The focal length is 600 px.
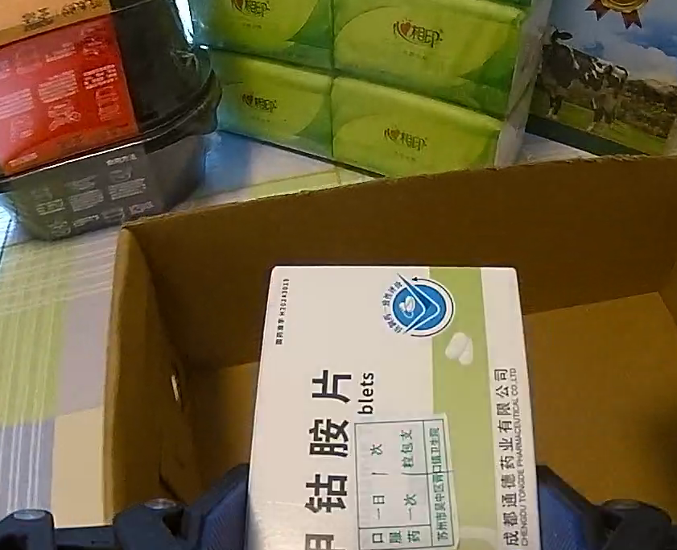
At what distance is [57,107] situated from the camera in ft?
1.166

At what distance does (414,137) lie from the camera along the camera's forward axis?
42.6 centimetres

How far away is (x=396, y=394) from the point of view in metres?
0.145

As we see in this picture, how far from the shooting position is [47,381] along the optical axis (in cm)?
36.6

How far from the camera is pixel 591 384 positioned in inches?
13.68

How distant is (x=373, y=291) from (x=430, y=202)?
0.465ft

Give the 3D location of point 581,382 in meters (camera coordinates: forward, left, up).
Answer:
(0.349, -0.151, -0.066)

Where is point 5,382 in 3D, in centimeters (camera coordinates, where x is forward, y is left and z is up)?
(36.6, 23.2, -6.8)

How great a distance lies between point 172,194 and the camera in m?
0.456

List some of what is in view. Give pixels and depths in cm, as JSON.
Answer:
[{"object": "tablecloth", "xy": [2, 366], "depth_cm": 37.4}, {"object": "blue carton", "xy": [632, 52], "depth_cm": 41.3}, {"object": "open cardboard box", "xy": [148, 382], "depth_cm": 24.8}, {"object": "white-and-green pill box", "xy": [394, 438], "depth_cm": 13.8}]

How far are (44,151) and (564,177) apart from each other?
32.6cm

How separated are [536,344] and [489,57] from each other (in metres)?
0.186

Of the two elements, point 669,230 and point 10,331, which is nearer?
point 669,230

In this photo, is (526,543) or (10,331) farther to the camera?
(10,331)

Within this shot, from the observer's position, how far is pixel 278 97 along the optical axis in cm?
46.7

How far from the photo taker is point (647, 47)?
15.81 inches

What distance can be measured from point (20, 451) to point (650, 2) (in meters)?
0.537

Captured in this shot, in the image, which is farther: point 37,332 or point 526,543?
point 37,332
